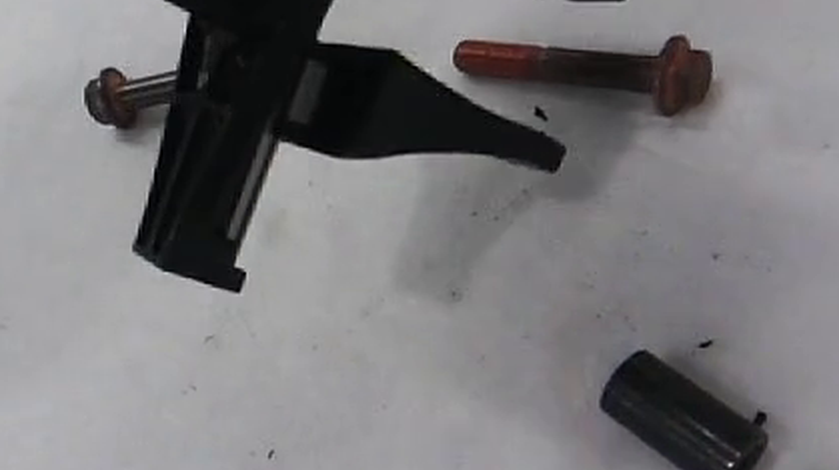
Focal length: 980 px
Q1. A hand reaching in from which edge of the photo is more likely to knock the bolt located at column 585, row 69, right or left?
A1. right

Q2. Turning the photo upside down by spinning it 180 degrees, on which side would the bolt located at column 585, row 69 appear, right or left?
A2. left

